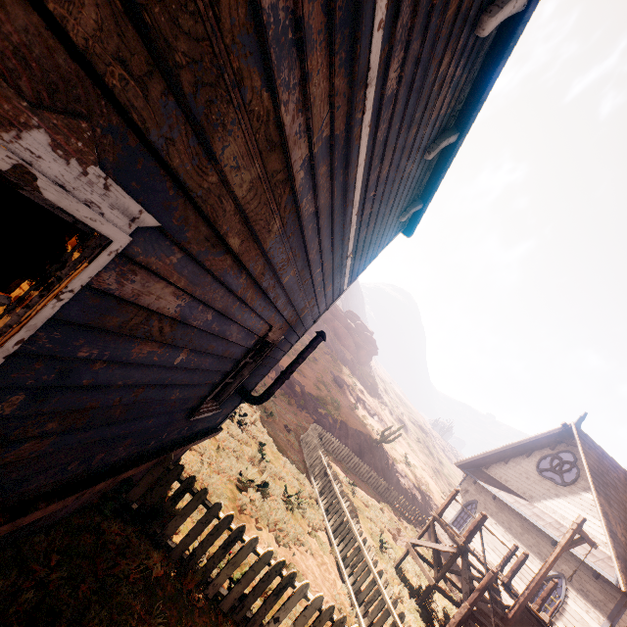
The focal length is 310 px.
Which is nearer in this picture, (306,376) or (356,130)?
(356,130)

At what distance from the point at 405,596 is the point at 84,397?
1190cm

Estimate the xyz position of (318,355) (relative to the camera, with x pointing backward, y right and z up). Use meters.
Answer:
(-35.03, 0.60, -4.65)

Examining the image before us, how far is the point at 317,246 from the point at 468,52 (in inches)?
94.9

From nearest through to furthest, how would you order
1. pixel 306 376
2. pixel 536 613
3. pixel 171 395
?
pixel 171 395
pixel 536 613
pixel 306 376

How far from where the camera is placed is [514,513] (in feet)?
53.1

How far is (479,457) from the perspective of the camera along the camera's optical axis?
19906mm

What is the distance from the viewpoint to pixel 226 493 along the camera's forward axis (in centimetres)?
695

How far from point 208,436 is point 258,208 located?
5.11m

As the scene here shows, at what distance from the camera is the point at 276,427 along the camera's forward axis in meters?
14.9

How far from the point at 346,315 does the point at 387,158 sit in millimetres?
54188

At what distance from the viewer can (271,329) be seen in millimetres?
4453

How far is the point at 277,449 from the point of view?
1228 centimetres

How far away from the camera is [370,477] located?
67.0 feet

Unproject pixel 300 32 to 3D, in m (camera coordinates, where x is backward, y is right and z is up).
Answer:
(-1.42, -0.06, 1.27)

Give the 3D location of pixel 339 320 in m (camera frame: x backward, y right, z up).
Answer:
(-49.72, 4.12, -1.17)

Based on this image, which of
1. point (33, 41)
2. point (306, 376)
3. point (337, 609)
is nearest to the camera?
point (33, 41)

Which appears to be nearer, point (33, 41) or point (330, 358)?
point (33, 41)

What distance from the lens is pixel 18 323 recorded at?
4.33ft

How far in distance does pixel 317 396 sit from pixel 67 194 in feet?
82.2

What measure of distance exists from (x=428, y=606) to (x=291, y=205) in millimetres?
13897

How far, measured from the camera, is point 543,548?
1396 cm

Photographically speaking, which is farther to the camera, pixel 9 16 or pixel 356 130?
pixel 356 130
